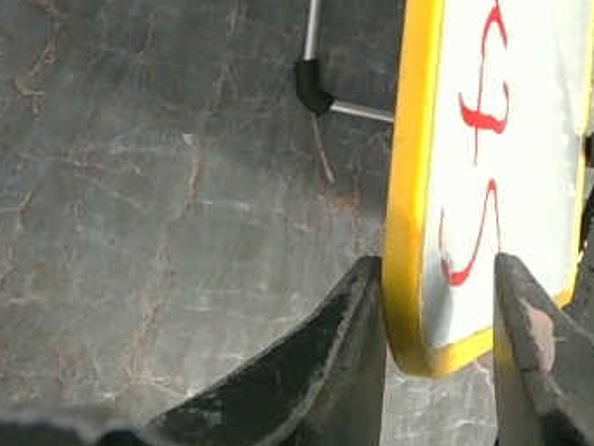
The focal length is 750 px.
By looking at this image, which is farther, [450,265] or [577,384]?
[450,265]

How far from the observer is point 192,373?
32.4 centimetres

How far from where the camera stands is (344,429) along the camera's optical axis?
0.092 m

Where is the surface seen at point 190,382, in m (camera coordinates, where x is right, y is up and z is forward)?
(-0.041, -0.064, 0.323)

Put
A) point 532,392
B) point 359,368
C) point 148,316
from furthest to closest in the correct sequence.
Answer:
point 148,316
point 359,368
point 532,392

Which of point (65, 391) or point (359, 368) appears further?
point (65, 391)

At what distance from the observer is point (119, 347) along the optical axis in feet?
1.025

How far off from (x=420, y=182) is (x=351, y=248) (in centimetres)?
22.1

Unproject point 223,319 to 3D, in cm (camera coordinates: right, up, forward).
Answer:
(-2.8, -4.0, 32.8)

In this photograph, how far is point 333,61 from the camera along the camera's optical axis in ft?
1.121

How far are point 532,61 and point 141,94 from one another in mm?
161

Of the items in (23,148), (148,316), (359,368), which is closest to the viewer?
(359,368)

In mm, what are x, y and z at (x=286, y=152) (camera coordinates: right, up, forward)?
(-3, 31, 335)

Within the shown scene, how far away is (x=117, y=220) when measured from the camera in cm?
30.9

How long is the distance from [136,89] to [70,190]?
4.6cm

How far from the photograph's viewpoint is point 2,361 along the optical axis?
0.975ft

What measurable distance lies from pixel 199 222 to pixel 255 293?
0.039m

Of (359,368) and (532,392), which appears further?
(359,368)

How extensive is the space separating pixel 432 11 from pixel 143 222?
0.669ft

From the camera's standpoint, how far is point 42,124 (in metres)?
0.298

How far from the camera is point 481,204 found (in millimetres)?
163

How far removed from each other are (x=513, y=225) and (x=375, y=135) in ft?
0.526

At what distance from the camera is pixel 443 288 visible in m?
0.140
